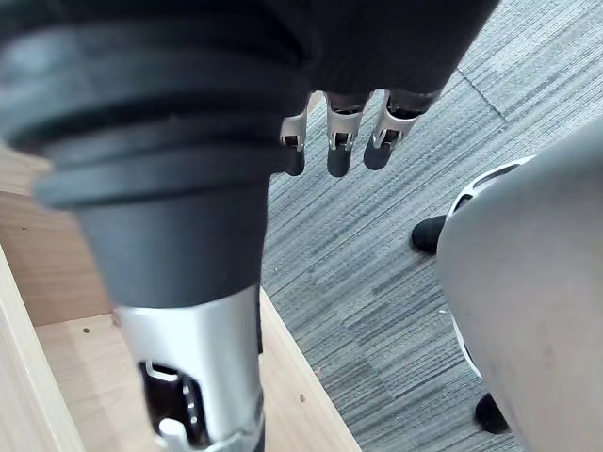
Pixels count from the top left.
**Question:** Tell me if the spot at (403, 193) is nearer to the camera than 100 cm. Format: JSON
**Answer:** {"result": true}

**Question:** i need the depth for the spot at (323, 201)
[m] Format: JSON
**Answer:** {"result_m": 0.636}

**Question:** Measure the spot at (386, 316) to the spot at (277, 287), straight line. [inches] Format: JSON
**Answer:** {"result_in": 9.8}

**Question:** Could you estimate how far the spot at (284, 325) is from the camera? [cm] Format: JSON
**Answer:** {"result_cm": 64.9}

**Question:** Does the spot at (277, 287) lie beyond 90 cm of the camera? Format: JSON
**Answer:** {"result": false}

